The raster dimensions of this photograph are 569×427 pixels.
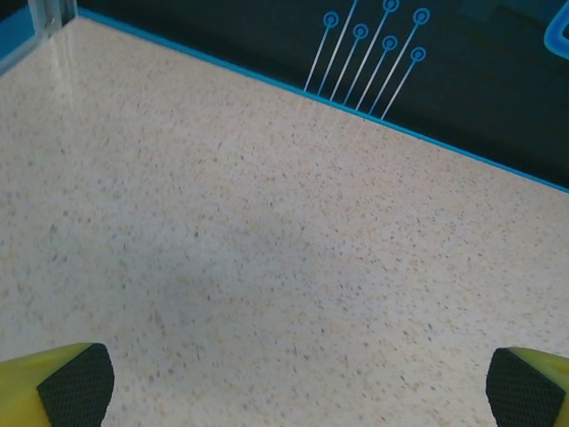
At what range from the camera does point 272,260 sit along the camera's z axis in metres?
0.33

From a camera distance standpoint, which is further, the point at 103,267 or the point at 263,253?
the point at 263,253

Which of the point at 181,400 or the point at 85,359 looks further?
the point at 181,400

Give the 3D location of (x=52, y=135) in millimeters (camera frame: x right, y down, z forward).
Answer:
(-204, -68, 351)

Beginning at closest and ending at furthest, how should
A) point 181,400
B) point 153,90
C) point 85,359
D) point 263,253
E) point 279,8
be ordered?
point 85,359 < point 181,400 < point 263,253 < point 153,90 < point 279,8

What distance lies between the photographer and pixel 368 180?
43.1 cm

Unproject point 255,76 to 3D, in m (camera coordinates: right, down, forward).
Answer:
(-0.037, -0.176, 0.512)

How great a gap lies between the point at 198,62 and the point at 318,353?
1.201 ft

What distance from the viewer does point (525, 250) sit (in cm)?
43.1

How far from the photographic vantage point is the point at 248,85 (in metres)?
0.48

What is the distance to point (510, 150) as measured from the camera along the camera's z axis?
1.775ft

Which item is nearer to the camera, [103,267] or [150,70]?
[103,267]

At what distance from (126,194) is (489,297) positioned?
0.34 meters

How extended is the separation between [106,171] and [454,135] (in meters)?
0.44

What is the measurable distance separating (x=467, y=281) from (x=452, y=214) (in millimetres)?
88

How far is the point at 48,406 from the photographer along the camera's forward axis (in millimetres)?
72

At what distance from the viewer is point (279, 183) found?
0.39 meters

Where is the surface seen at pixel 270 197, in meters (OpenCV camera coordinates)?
(-0.013, -0.015, 0.376)

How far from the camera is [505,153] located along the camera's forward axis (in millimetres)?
545

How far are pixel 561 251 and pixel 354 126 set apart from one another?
283 mm

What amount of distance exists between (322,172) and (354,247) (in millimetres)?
95

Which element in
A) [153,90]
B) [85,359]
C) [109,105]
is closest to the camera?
[85,359]

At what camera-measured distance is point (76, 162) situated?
1.115 ft
